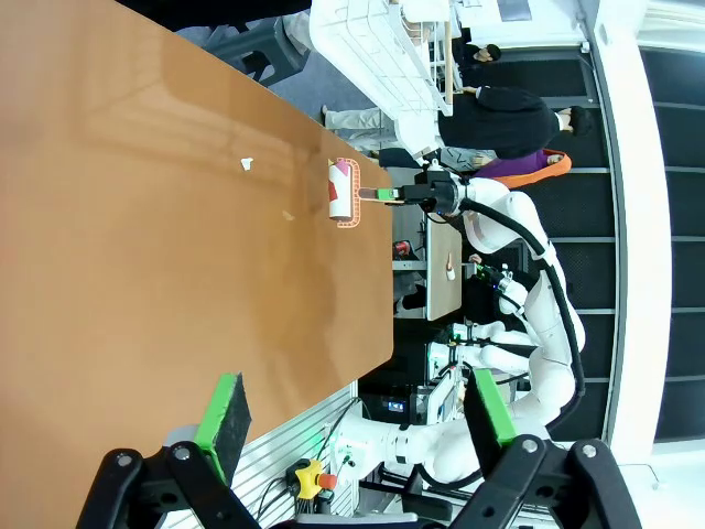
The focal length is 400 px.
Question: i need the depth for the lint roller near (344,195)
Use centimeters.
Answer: approximately 73.0 cm

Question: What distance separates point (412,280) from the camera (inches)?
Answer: approximately 97.9 in

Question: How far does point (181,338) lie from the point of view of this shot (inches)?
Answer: approximately 17.9 in

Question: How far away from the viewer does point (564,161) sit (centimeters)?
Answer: approximately 265.0 cm

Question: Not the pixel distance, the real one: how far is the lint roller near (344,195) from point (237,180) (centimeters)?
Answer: approximately 23.0 cm

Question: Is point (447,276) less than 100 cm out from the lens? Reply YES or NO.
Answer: NO

